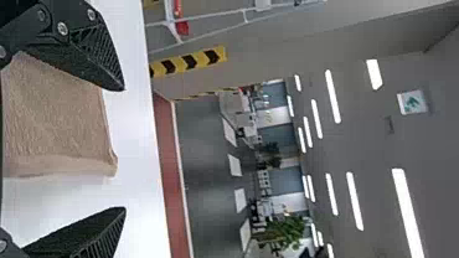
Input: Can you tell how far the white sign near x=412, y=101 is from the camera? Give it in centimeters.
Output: 274.0 centimeters
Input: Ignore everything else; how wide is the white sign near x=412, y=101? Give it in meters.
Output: 0.236 meters
